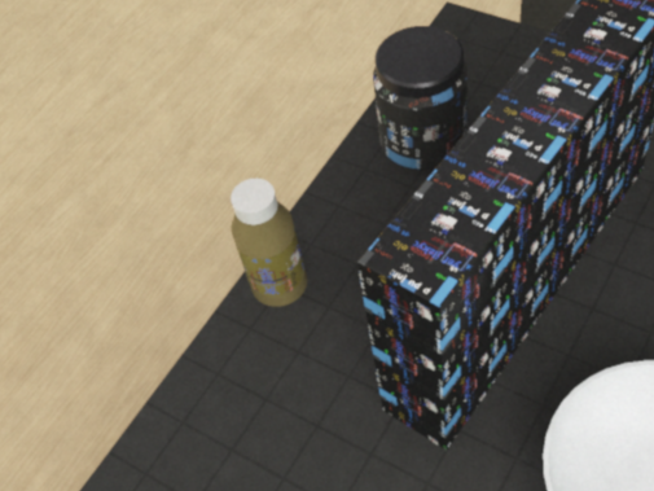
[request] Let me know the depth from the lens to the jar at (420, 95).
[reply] 68.0 cm
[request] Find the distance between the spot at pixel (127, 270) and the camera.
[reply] 171.8 cm
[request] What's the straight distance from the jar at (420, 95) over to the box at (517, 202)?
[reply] 21.3 cm
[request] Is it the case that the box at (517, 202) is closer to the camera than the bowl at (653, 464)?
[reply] yes
